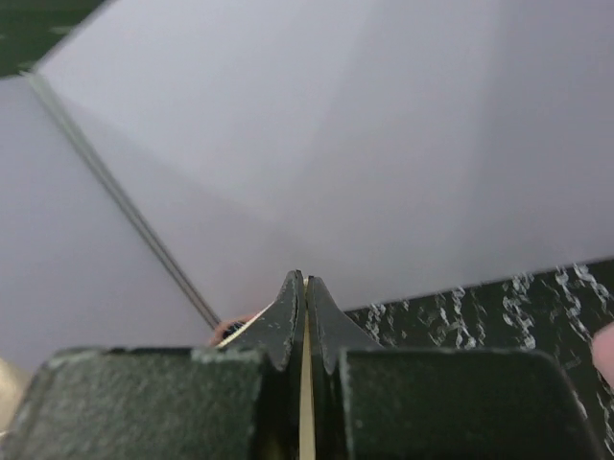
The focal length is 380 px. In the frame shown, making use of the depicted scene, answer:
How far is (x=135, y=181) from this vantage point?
1.03 meters

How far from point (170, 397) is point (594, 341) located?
2.443 ft

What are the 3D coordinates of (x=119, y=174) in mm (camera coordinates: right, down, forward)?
(-531, -164, 1035)

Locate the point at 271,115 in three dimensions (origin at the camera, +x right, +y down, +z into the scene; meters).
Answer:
(-0.085, -0.260, 0.822)

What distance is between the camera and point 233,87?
81.1cm

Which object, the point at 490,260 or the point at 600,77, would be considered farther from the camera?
the point at 490,260

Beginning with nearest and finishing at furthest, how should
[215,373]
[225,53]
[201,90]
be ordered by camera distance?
1. [215,373]
2. [225,53]
3. [201,90]

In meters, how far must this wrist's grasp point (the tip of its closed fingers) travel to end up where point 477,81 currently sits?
0.68

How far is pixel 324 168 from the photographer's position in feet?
2.80

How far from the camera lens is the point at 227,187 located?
0.96 metres

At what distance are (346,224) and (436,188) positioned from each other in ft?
0.74

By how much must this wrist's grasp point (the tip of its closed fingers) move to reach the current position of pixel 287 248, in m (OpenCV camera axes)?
(-0.061, 0.020, 0.859)

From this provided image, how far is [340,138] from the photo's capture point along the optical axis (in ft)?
2.64

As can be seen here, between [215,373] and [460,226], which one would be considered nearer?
[215,373]

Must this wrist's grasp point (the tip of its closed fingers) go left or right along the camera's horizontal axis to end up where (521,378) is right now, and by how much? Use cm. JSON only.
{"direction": "right", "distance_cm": 2.0}

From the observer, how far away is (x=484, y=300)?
2.779 feet

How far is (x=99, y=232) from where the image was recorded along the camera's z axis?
3.250ft

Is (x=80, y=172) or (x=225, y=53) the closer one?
(x=225, y=53)

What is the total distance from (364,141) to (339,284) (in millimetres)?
407

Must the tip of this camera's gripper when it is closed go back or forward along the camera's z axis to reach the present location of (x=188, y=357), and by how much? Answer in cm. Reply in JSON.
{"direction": "back", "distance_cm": 11.5}

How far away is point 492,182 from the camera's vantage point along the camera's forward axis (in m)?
0.77

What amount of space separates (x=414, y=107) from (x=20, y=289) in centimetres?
91.5

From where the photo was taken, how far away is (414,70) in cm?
69.6

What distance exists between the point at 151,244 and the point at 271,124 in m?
0.55

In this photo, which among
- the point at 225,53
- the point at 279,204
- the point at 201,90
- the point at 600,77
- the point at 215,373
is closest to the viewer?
the point at 215,373

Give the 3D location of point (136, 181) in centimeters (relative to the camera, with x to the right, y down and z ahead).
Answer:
(-48.0, -14.5, 103.1)

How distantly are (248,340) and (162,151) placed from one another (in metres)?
0.97
